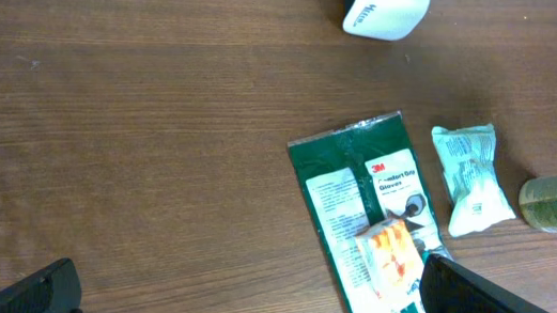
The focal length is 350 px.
Q: How far are the tips of the gripper jaws from the white packet at (466, 144)? (in m)
A: roughly 0.377 m
